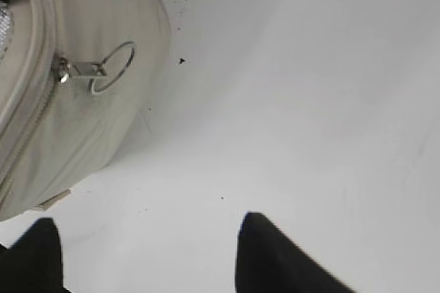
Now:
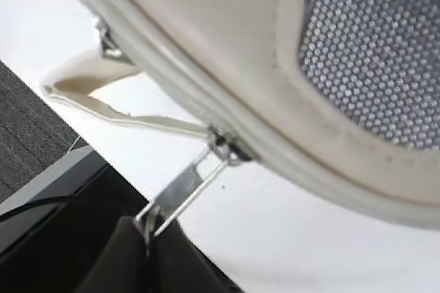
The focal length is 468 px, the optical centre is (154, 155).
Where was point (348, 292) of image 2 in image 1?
[83, 251]
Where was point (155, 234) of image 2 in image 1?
on the gripper
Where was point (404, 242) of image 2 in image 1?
[100, 212]
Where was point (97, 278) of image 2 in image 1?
on the gripper
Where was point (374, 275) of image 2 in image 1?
[92, 236]
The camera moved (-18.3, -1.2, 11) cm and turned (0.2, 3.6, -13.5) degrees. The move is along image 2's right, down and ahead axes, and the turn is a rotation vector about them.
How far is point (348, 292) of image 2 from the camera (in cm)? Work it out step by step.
In image 1: (83, 251)
Lens distortion: small
Corrected for the turn = (83, 251) rotated by (-0.2, -3.6, 13.5) degrees = (32, 231)
Shift in x = 32 − 348 = -316 px
Pixels from centre = 32 − 154 = -122 px
Depth = (focal length × move right − pixels from centre × move ahead) ÷ shift = (468 × (-18.3) − (-122) × 11) ÷ (-316) = (-8564.4 − (-1342)) ÷ (-316) = -7222.4 ÷ (-316) = 22.9 cm
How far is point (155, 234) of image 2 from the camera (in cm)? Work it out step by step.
In image 1: it moves with the camera, so can't triangulate
Estimated depth ≈ 10.5 cm
